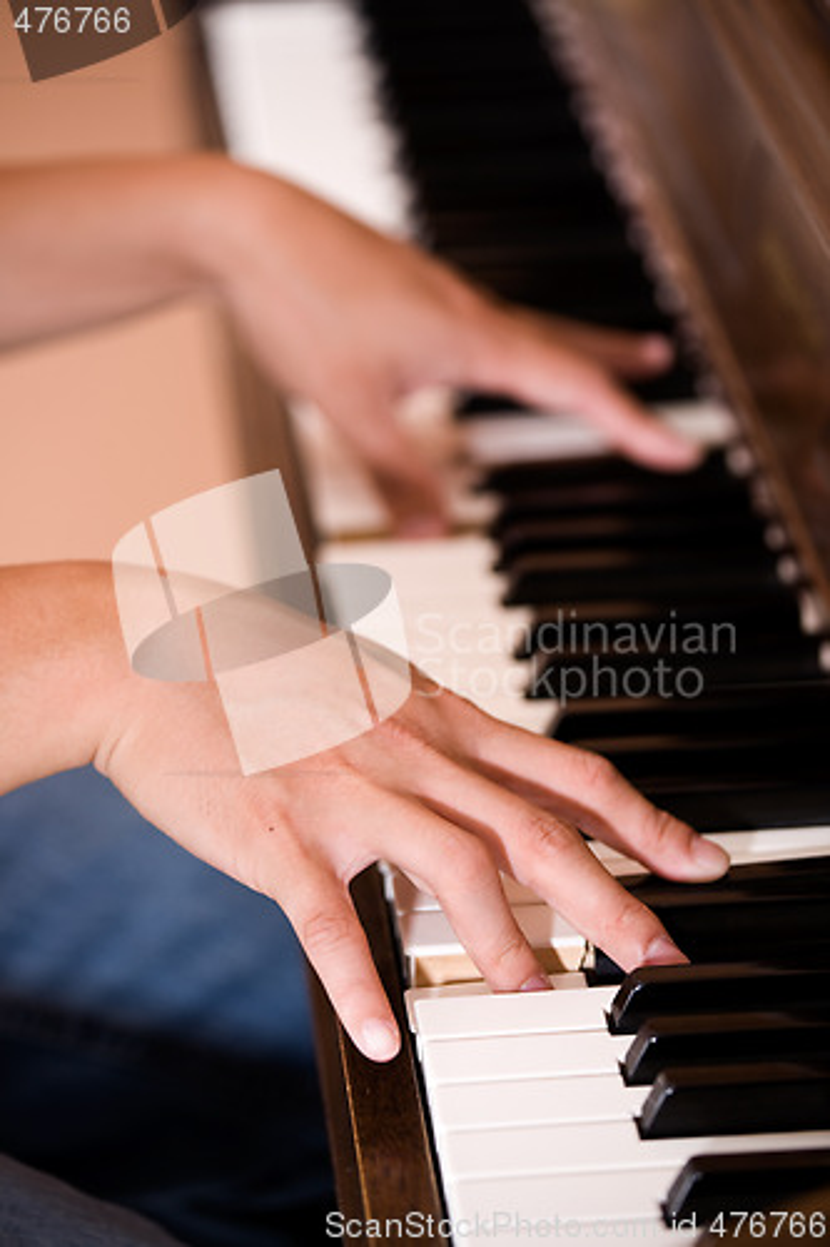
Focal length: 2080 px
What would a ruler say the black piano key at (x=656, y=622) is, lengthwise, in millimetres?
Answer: 82 mm
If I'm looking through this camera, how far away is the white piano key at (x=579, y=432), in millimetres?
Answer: 706 mm
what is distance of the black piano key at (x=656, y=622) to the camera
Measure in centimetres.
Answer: 61.7 cm
